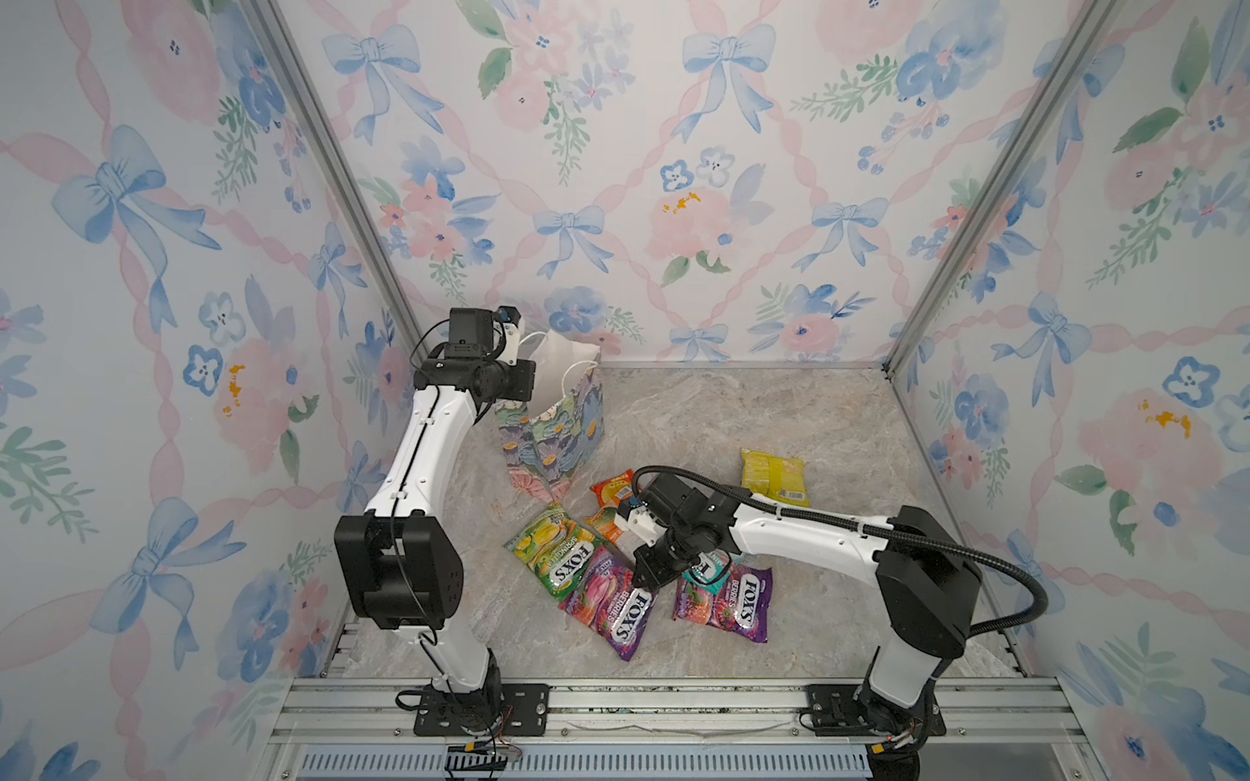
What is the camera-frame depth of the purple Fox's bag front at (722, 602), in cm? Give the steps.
Edge pixels: (674, 599), (771, 604)
Physical size ~ 16.8 cm
Apparent size = sqrt((771 - 674)**2 + (604 - 599)**2) = 97 px
Focal length ~ 490 px
Depth = focal length * physical size / apparent size = 490 * 16.8 / 97 = 84.9 cm
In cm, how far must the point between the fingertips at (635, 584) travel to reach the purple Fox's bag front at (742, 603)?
18.9
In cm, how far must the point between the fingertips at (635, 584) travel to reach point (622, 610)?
4.6
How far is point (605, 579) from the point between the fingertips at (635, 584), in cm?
5.0
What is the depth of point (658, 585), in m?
0.716
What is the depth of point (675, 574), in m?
0.743
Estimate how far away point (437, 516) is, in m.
0.479
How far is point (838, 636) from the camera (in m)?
0.831
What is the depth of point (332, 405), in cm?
87.7
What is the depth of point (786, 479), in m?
0.979
